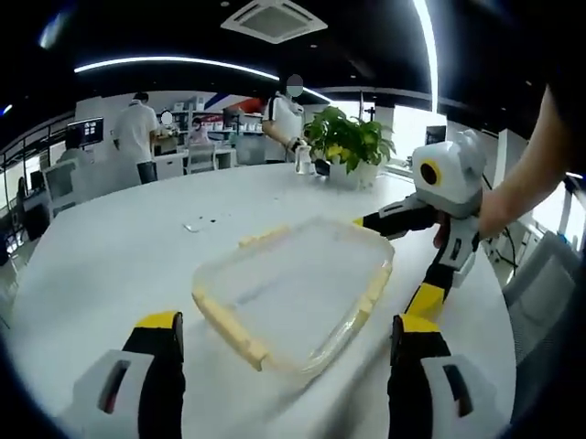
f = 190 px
Prompt: The potted plant @ (343,146) is how far from the camera? A rough figure will do.
Response: 62 cm

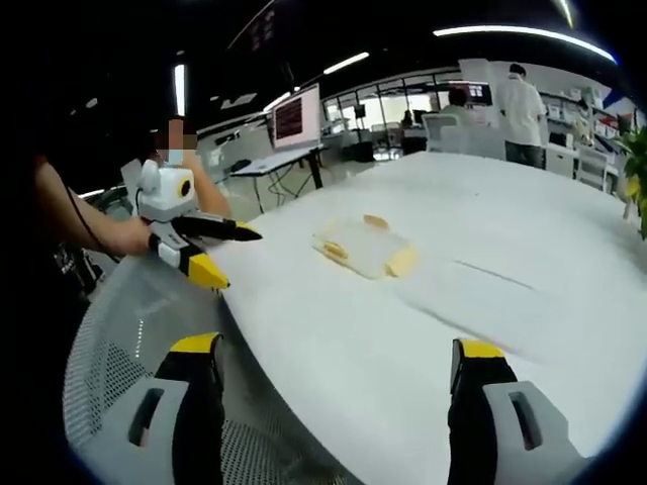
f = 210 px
Prompt: The spot at (322,202) is how far from the camera? A rough figure will do.
Response: 61 cm

